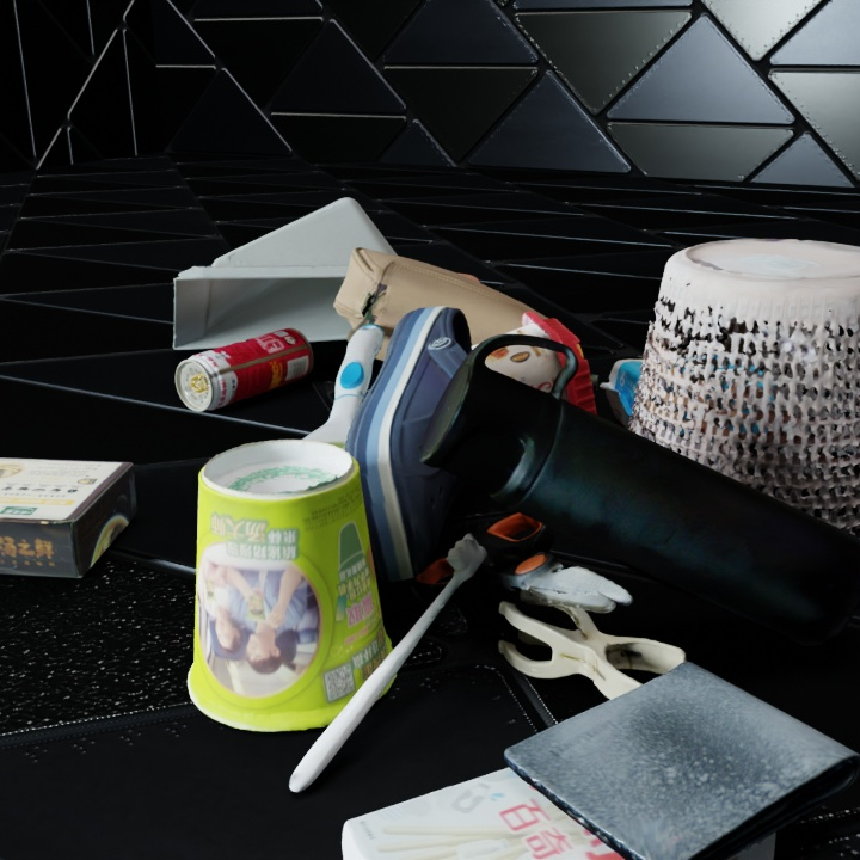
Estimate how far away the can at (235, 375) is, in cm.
104.2
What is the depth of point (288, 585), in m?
0.515
